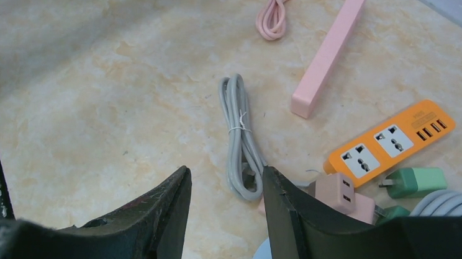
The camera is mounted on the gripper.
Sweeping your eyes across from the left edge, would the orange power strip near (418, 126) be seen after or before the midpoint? after
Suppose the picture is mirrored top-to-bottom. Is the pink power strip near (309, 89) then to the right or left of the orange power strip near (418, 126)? left
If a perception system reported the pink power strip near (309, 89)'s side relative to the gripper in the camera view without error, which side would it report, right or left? right
